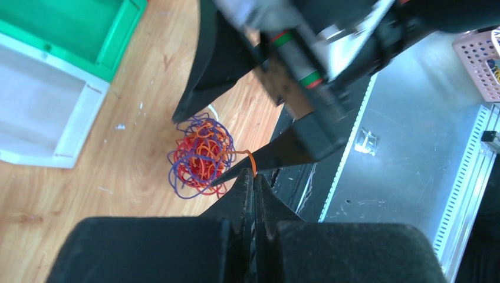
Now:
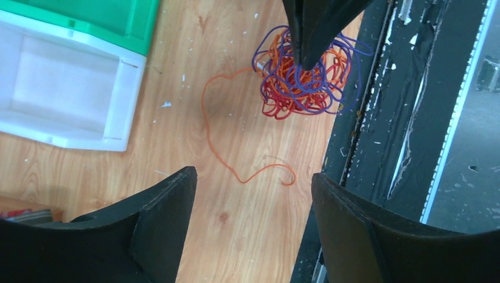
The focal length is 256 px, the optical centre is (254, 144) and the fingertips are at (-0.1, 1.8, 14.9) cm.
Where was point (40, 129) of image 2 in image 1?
out of view
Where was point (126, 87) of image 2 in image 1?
[87, 109]
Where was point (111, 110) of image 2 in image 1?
[68, 129]
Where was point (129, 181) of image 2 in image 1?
[67, 196]
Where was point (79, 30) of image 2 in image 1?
[54, 55]
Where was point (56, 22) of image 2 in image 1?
[29, 42]
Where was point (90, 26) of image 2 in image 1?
[66, 53]
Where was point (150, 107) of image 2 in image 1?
[103, 127]
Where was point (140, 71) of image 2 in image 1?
[102, 96]
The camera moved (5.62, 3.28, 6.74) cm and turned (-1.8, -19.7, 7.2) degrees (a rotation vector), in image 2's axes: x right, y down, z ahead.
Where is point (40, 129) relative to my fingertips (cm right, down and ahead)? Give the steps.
In image 1: out of view, so can't triangulate
Depth by eye ≈ 27.5 cm
Right of the camera ≈ -23.4 cm
Down from the camera ≈ -1.6 cm
Offset = (right, down, depth) - fingertips = (-23.4, -1.6, 27.5) - (-0.1, 1.8, 14.9) = (-23.3, -3.4, 12.6) cm
Is that point where the fingertips would close? no
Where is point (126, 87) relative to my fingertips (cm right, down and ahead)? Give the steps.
In image 1: (87, 109)
Lens distortion: small
With the camera's turn undone = (87, 109) rotated by (1.8, 19.7, -7.2) degrees = (189, 120)
Disparity in x = 189 - 126 = 63 px
Pixels from centre = 189 - 254 = -65 px
Depth = (focal length * move right - pixels from centre * move ahead) / disparity = (256 * 5.62 - (-65) * 6.74) / 63 = (1438.72 - (-438.1)) / 63 = 1876.82 / 63 = 29.8 cm
Right of the camera ≈ -15.1 cm
Down from the camera ≈ -6.7 cm
Offset = (right, down, depth) - fingertips = (-15.1, -6.7, 29.8) - (-0.1, 1.8, 14.9) = (-15.0, -8.5, 14.9) cm
Is that point where the fingertips would close? no
